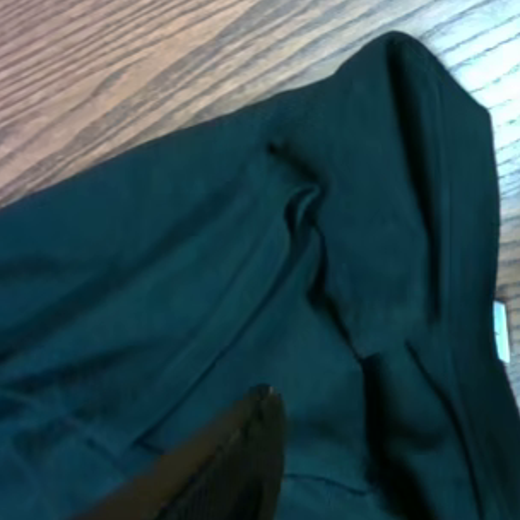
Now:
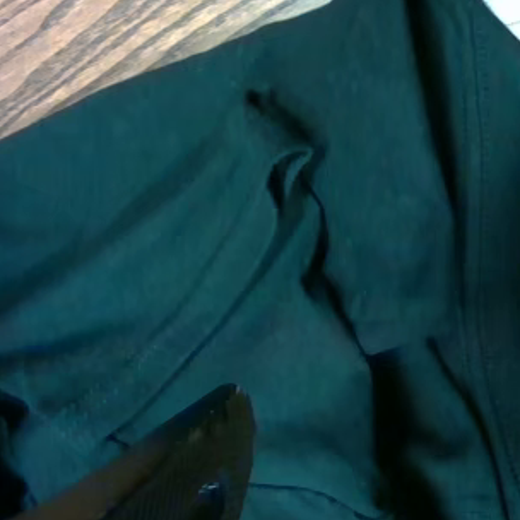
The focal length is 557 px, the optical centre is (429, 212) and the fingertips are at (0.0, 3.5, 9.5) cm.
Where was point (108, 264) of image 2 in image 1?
[139, 288]
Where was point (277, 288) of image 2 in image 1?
[287, 302]
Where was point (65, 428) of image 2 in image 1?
[96, 435]
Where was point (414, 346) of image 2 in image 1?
[398, 349]
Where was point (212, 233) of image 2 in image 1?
[231, 259]
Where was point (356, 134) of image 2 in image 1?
[352, 177]
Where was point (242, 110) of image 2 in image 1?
[263, 157]
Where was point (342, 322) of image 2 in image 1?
[340, 330]
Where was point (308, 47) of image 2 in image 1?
[314, 109]
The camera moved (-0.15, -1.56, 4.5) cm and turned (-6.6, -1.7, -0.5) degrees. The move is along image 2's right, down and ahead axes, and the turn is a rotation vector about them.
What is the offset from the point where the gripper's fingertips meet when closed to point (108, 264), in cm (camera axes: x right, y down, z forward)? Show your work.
Match in image 1: (139, 288)
Lens distortion: small
Without the rotation = (139, 288) rotated by (6.6, 1.7, 0.5) degrees = (162, 220)
Disparity in x = 162 - 108 = 54 px
Pixels from centre = 162 - 429 = -267 px
Depth = (focal length * move right - pixels from centre * move ahead) / disparity = (557 * (-0.15) - (-267) * 4.5) / 54 = (-83.55 - (-1201.5)) / 54 = 1117.95 / 54 = 20.7 cm
Right of the camera = (x - centre x) * depth / focal length = (108 - 429) * 20.7 / 557 = -11.9 cm
Down from the camera = (y - centre y) * depth / focal length = (264 - 212) * 20.7 / 557 = 1.9 cm
Offset = (right, down, depth) - fingertips = (-11.9, 1.9, 20.7) - (0.0, 3.5, 9.5) = (-11.9, -1.6, 11.2) cm
If I closed now, would that point be between the fingertips? no
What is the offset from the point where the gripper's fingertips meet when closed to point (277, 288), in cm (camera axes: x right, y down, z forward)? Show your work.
Match in image 1: (287, 302)
Lens distortion: small
Without the rotation = (287, 302) rotated by (6.6, 1.7, 0.5) degrees = (306, 236)
Disparity in y = 236 - 288 = -52 px
Pixels from centre = 236 - 212 = 24 px
Depth = (focal length * move down - pixels from centre * move ahead) / disparity = (557 * (-1.56) - 24 * 4.5) / (-52) = (-868.92 - 108) / (-52) = -976.92 / (-52) = 18.8 cm
Right of the camera = (x - centre x) * depth / focal length = (277 - 429) * 18.8 / 557 = -5.1 cm
Down from the camera = (y - centre y) * depth / focal length = (288 - 212) * 18.8 / 557 = 2.6 cm
Offset = (right, down, depth) - fingertips = (-5.1, 2.6, 18.8) - (0.0, 3.5, 9.5) = (-5.1, -0.9, 9.3) cm
If I closed now, would that point be between the fingertips? no
